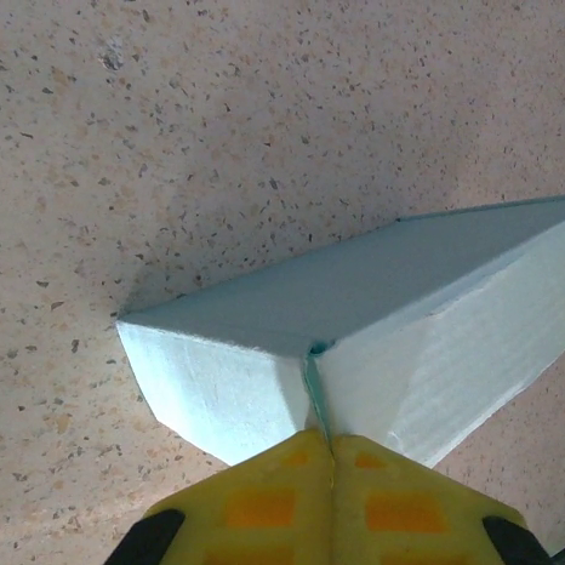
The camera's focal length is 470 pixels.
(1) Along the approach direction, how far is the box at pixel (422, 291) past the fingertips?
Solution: 31 millimeters
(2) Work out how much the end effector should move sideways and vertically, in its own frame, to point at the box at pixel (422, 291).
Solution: 21 millimeters to the right, then 23 millimeters up
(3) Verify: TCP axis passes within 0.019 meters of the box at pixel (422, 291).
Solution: nope
